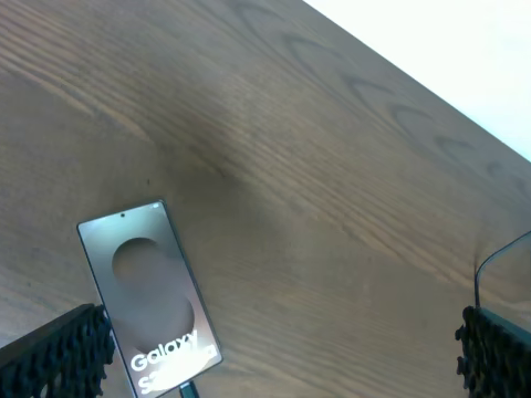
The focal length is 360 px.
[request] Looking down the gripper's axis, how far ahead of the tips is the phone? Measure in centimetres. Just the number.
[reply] 17.9
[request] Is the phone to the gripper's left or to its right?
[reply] left
